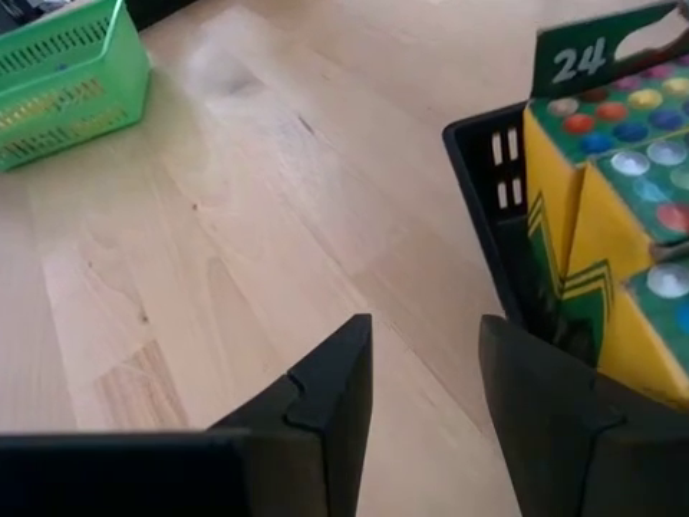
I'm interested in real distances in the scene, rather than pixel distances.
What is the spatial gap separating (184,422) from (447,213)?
6.09 inches

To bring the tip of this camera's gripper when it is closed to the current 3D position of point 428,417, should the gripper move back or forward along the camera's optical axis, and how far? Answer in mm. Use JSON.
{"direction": "forward", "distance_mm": 69}

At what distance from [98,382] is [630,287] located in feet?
0.79

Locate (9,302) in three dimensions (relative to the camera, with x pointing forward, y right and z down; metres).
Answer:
(0.296, -0.199, 0.026)

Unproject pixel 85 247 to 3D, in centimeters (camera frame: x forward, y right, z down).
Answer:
(30.5, -16.0, -0.7)

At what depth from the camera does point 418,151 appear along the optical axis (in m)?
0.26

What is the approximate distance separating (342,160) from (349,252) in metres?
0.07

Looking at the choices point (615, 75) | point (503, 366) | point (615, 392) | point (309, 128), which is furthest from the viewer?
point (309, 128)

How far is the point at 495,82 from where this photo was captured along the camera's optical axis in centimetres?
27.7

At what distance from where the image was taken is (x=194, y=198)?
299mm

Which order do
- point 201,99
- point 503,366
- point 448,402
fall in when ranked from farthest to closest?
point 201,99 → point 448,402 → point 503,366

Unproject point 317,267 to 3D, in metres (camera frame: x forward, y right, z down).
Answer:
(0.237, -0.013, 0.005)

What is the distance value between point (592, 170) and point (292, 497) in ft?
0.29

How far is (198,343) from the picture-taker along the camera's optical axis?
23.2cm

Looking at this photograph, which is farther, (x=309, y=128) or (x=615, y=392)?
(x=309, y=128)

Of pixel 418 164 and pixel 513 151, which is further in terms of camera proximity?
pixel 418 164

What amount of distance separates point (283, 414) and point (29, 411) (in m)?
0.24

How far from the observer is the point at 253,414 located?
0.06 m

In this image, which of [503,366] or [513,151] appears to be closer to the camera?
[503,366]

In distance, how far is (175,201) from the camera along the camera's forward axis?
30.3 centimetres

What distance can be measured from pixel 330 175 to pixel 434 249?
0.09 meters

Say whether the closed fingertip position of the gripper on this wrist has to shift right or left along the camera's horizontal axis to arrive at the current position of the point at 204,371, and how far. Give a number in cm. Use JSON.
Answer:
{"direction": "left", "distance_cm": 8.5}

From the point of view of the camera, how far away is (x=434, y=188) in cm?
24.2

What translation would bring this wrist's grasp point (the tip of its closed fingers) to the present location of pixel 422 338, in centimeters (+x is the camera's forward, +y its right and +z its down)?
(8.8, 1.3, 1.6)

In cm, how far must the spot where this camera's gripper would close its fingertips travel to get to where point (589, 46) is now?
8.3

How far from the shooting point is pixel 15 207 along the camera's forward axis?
35.8 cm

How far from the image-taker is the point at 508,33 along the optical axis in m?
0.30
